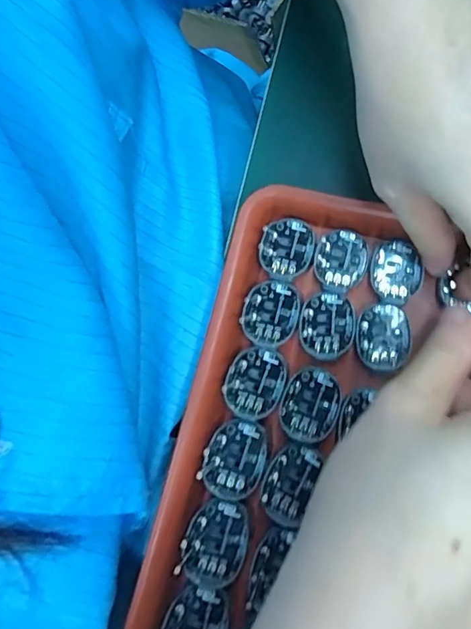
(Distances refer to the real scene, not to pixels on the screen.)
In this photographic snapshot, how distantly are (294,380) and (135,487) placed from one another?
0.222 feet

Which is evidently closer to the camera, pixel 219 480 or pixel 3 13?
pixel 3 13

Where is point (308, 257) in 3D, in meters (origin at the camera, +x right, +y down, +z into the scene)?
(0.035, -0.027, 0.228)

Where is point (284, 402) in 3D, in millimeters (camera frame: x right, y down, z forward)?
(25, 34, 231)

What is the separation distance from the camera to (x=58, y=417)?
0.631 ft

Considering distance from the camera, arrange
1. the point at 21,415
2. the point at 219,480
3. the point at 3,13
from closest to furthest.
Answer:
the point at 3,13, the point at 21,415, the point at 219,480

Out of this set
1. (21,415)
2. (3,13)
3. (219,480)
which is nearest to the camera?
(3,13)

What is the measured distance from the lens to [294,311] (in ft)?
0.757

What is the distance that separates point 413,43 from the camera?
12.4 cm

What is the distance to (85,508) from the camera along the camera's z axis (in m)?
0.201

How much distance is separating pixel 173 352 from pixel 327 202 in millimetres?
95

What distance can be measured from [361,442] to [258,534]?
9.2 centimetres

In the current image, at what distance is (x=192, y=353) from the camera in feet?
0.794

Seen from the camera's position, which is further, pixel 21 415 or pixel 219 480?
pixel 219 480

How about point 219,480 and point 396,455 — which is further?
point 219,480

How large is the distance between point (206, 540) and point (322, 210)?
0.461 feet

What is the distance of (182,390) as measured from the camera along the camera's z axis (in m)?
0.244

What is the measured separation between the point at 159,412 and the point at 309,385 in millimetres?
65

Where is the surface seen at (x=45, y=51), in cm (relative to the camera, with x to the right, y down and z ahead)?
(-5.7, -8.0, 14.8)

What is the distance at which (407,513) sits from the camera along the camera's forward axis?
0.137 metres

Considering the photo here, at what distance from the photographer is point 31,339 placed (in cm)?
18.5

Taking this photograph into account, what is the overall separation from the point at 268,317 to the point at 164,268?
0.176ft

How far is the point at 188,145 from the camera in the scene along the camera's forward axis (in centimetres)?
25.6
